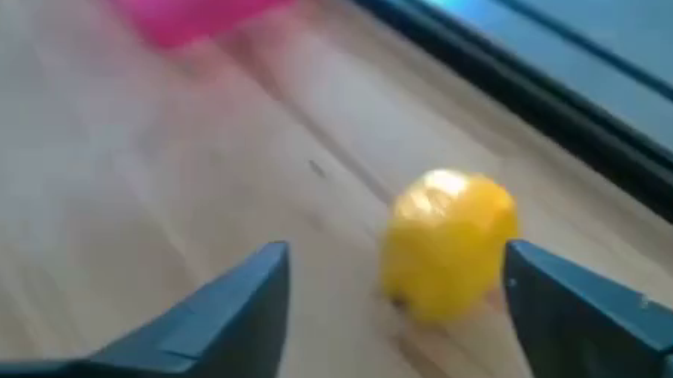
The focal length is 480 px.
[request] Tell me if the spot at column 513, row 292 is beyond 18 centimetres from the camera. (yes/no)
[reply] no
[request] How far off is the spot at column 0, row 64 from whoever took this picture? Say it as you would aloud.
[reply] thirty centimetres
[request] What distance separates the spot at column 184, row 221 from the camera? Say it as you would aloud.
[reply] twenty-three centimetres
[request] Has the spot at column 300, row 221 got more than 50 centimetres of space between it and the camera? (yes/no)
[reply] no
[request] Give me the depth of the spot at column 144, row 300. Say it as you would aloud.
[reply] twenty-one centimetres
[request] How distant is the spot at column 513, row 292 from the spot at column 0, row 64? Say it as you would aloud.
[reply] thirty-three centimetres
